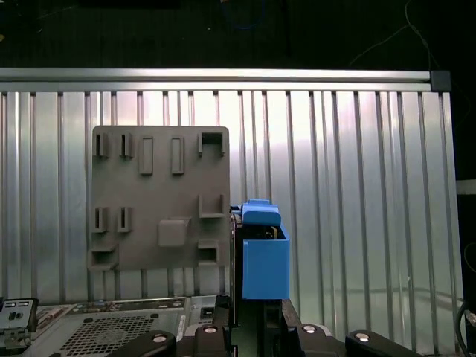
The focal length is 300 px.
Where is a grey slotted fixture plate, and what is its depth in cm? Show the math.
Pixel: (161, 198)
Opposite edges: (159, 126), (159, 268)
Size in the image = 268 - 126 = 142 px
Physical size ≈ 21.5 cm
Distance = focal length × physical size / size in the image = 300 × 21.5 / 142 = 45.4 cm
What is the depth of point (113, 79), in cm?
45.8
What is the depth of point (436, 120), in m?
0.51
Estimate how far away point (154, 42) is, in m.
1.26
